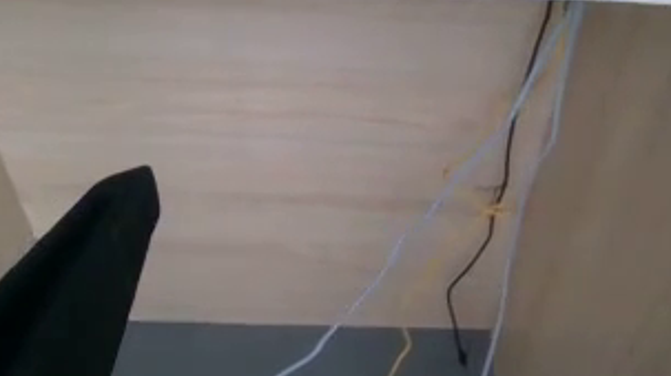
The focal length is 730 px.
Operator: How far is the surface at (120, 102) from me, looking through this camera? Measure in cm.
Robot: Approx. 104.5 centimetres
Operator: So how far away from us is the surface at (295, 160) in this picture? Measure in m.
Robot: Approx. 1.095 metres
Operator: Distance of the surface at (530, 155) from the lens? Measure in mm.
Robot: Approx. 1033 millimetres
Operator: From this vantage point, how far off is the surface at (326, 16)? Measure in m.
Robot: Approx. 0.930 metres
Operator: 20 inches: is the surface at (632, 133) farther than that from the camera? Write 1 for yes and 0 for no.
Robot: 1
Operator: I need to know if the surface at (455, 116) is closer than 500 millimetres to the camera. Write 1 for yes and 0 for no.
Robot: 0
